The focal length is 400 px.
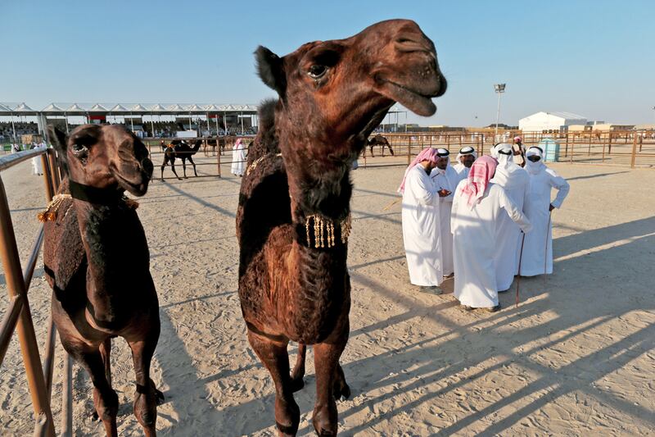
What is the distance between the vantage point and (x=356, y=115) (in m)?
1.22

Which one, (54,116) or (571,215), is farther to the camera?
(54,116)

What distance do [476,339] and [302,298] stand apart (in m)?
3.13

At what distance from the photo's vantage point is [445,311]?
4793 mm

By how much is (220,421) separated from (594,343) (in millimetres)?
3629

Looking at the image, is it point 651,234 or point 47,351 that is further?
point 651,234

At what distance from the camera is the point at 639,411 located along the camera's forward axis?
2986 mm

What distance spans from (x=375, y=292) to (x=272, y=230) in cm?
335

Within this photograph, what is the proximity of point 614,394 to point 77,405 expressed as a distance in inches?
168

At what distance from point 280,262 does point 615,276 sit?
5.77m

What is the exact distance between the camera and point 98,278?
201 centimetres

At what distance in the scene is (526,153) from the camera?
6367 millimetres

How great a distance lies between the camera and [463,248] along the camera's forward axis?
496 cm

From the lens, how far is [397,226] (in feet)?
28.3

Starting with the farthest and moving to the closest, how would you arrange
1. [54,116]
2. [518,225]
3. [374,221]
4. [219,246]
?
[54,116] → [374,221] → [219,246] → [518,225]

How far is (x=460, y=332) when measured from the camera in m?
4.30

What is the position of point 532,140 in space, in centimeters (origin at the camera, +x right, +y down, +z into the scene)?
(1739, -660, 3366)

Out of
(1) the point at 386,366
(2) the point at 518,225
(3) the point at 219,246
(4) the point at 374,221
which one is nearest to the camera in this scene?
(1) the point at 386,366

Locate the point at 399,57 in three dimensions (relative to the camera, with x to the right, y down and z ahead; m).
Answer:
(0.20, -0.43, 1.07)

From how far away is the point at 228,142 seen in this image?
38.2 meters

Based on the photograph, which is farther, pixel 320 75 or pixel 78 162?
pixel 78 162

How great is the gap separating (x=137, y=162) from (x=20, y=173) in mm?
24128

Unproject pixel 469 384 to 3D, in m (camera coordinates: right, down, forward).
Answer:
(1.21, 1.42, 3.39)
